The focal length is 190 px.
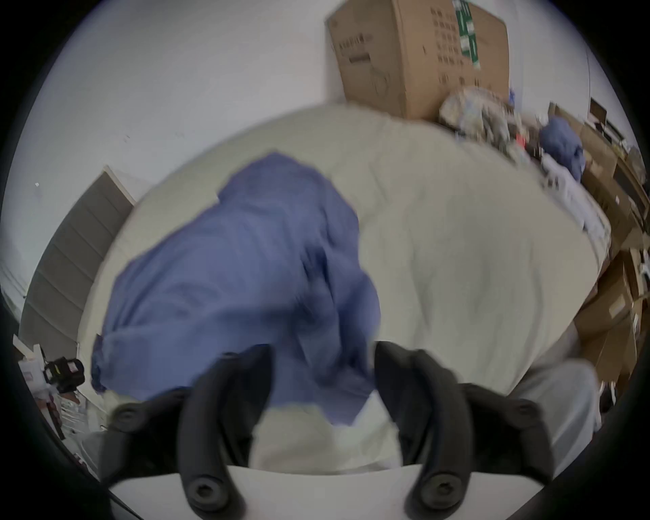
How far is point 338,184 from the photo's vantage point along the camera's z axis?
29.8 centimetres

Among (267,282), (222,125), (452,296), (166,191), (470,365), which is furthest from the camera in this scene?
(222,125)

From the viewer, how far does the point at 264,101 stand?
29.38 inches

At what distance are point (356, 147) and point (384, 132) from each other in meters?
0.118

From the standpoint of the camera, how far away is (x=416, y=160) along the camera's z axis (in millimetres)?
303

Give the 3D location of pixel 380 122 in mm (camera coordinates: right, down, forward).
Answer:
(160, -403, 451)

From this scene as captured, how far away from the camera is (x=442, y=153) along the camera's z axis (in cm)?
31.0

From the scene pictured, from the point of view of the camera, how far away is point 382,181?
0.283m

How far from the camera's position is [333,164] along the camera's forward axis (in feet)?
1.116

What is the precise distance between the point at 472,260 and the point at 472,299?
0.050 m

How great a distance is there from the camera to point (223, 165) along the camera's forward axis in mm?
500

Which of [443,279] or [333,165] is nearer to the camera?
[443,279]

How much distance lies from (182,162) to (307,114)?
77.5 centimetres

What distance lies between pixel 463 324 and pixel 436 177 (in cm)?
24.1

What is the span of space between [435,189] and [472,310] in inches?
7.54

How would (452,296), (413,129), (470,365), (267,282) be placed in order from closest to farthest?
(470,365) < (452,296) < (267,282) < (413,129)

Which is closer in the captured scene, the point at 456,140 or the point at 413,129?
the point at 456,140

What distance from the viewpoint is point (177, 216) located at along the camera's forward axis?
0.390 m

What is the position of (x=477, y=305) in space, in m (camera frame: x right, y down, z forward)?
(0.156, 0.046, 0.154)

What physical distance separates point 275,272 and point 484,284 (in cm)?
23.7

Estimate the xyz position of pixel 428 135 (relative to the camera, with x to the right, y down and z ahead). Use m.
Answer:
(0.255, -0.307, 0.364)

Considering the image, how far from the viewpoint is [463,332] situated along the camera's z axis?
14.4 cm
